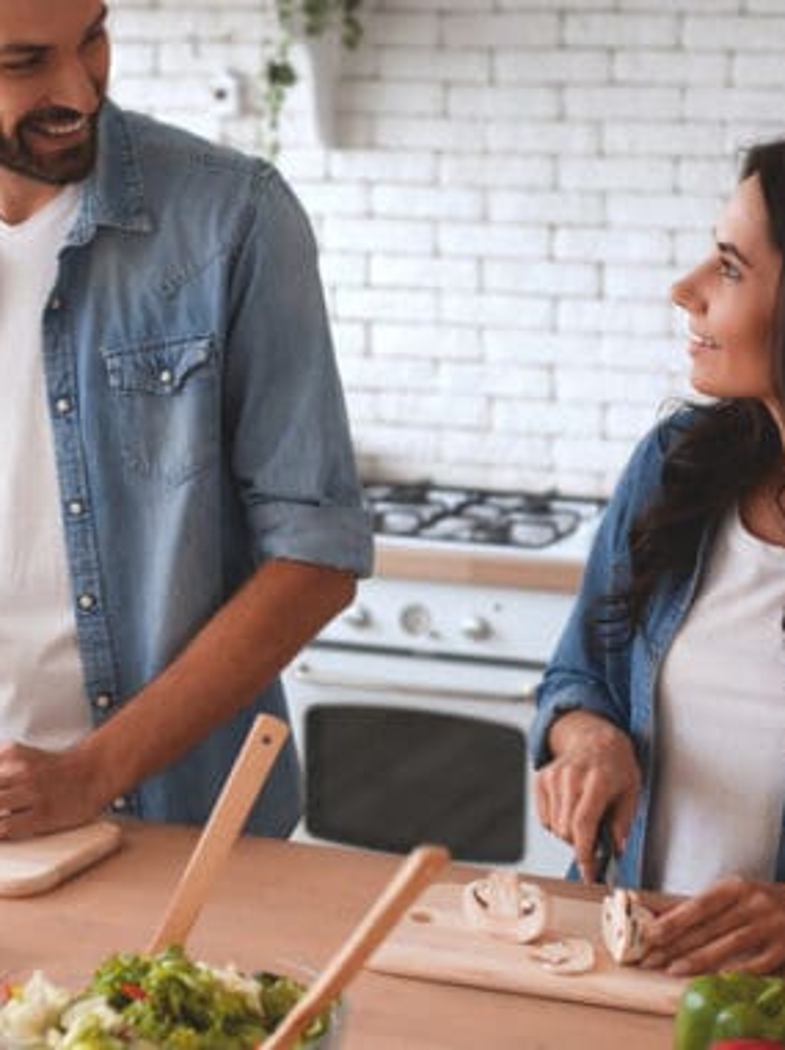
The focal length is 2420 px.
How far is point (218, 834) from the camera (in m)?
1.948
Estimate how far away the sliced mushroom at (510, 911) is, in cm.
211.1
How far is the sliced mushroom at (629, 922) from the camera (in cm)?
204.5
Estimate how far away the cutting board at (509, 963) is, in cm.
204.7
